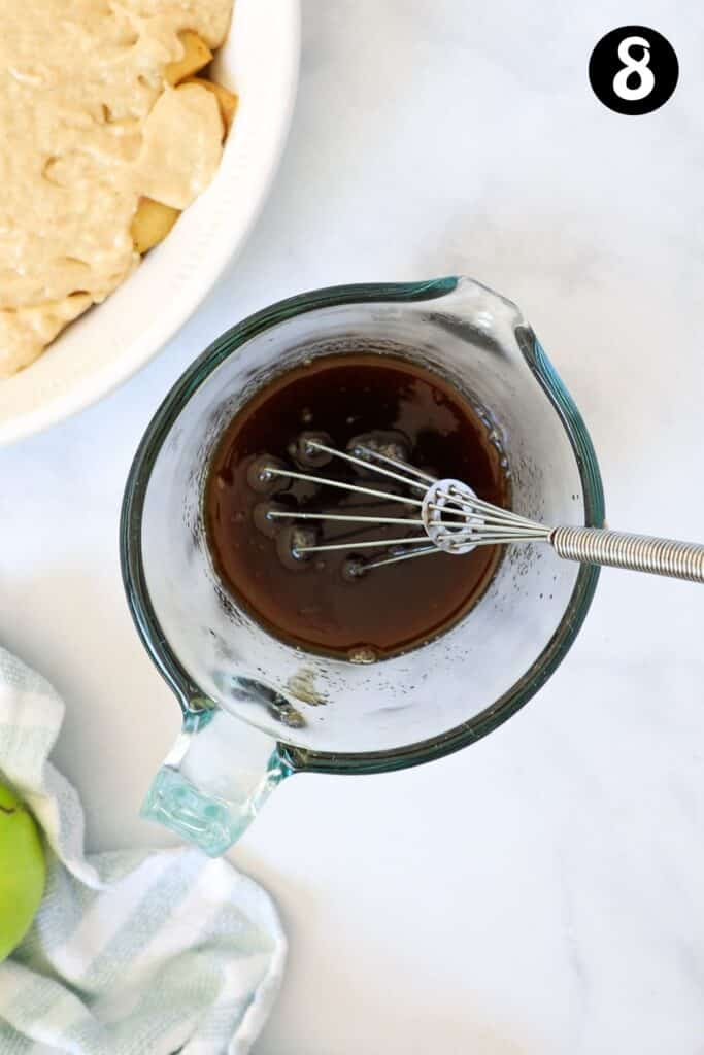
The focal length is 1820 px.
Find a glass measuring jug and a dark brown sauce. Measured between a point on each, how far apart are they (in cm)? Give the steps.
Glass measuring jug: pixel (291, 683), depth ≈ 47.3 cm
Dark brown sauce: pixel (325, 577), depth ≈ 47.3 cm
Gap in the image plane ≈ 2.9 cm
Depth gap = 47.3 - 47.3 = 0.0 cm
Total distance = sqrt(gap in the image plane^2 + depth gap^2) = sqrt(2.9^2 + 0.0^2) = 2.9 cm
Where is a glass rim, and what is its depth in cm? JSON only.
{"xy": [174, 410], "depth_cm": 46.8}
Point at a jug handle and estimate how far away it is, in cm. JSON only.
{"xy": [214, 778], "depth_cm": 45.9}
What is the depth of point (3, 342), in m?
0.497
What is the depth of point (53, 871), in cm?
54.8
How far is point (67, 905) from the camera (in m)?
0.549
